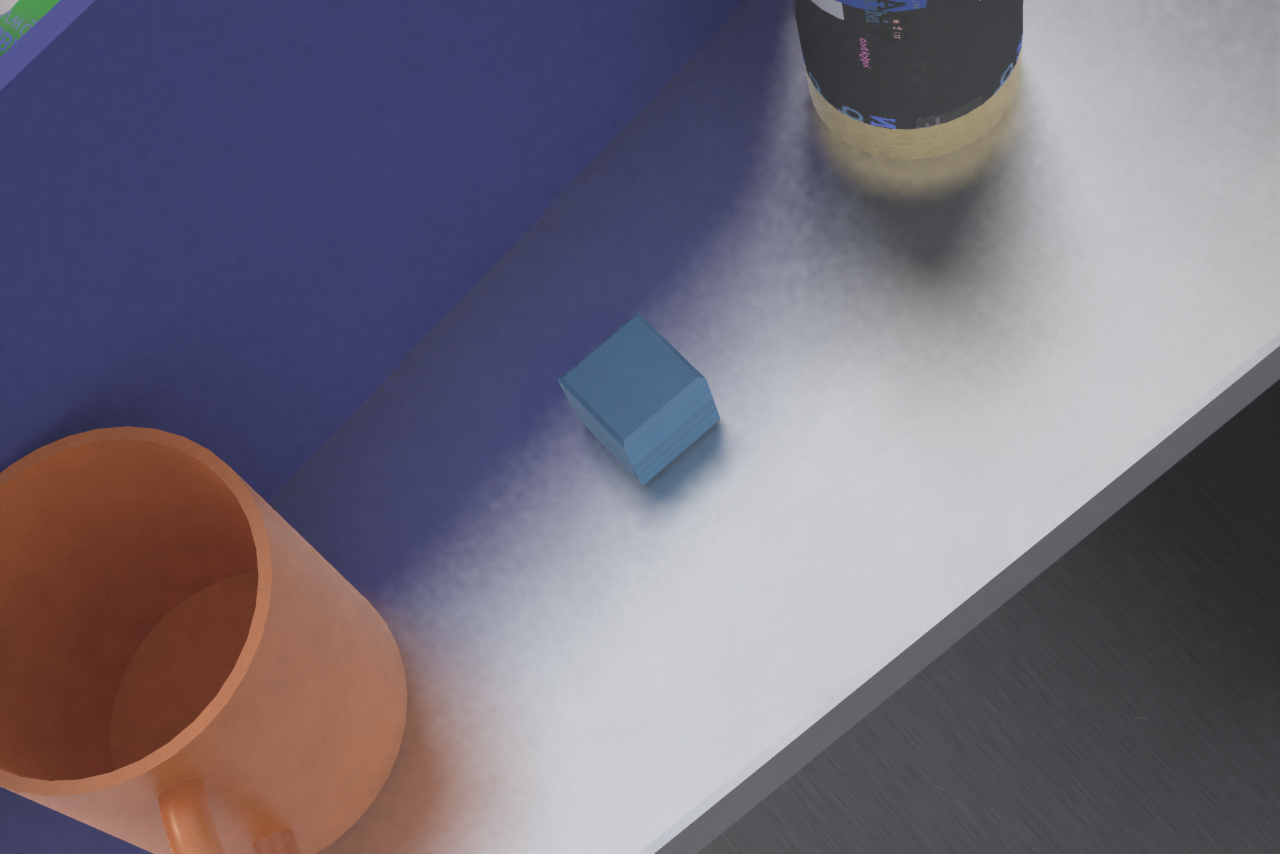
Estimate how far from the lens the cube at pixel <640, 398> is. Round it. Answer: 44cm
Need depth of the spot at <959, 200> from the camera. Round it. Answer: 48cm
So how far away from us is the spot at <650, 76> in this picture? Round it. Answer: 50cm
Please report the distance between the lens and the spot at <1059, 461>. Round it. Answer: 44cm
